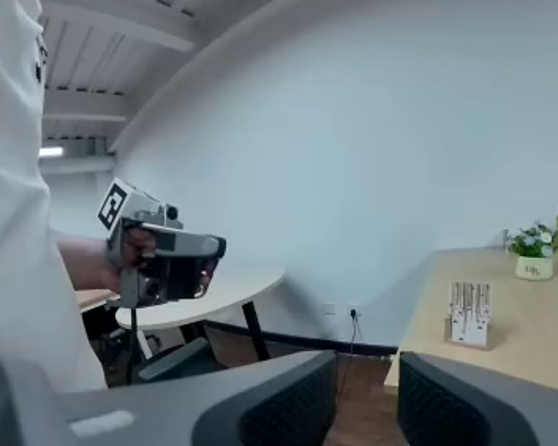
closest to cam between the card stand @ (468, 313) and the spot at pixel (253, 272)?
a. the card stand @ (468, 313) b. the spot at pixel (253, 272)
a. the card stand @ (468, 313)
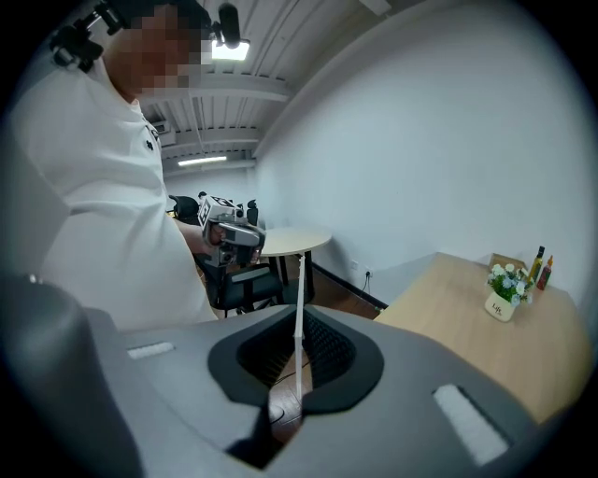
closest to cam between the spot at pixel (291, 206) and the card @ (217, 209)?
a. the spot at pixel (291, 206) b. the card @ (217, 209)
b. the card @ (217, 209)
